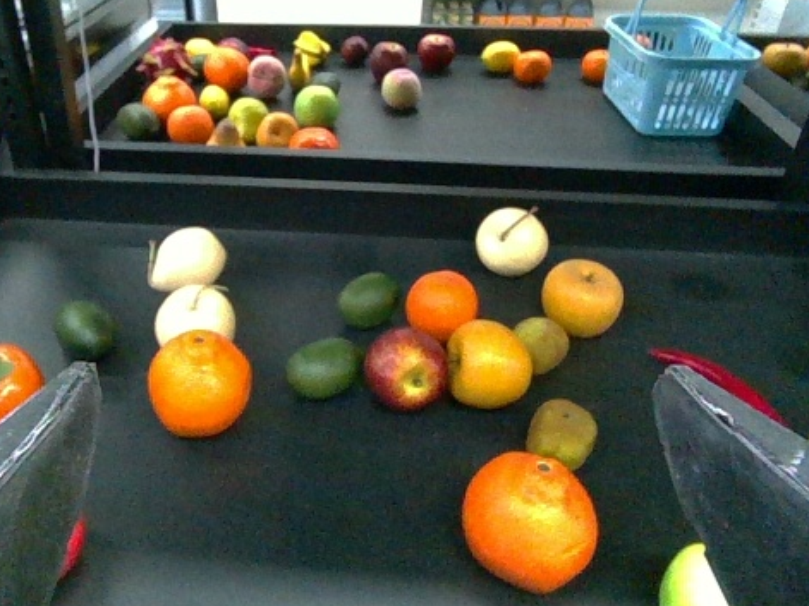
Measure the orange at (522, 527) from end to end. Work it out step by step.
True span ≈ 9.5 cm
Edges: (483, 567), (576, 475)
Span in pixels = √((576 - 483)² + (567 - 475)²) = 131 px
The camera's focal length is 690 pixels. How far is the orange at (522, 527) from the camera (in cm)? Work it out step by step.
Distance from the camera = focal length × true span / span in pixels = 690 × 9.5 / 131 = 50.0 cm
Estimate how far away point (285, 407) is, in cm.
66.1
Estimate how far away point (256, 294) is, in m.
0.823
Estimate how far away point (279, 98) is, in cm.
138.7
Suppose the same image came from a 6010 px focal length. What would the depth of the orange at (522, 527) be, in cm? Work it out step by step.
Distance from the camera = focal length × true span / span in pixels = 6010 × 9.5 / 131 = 435.8 cm
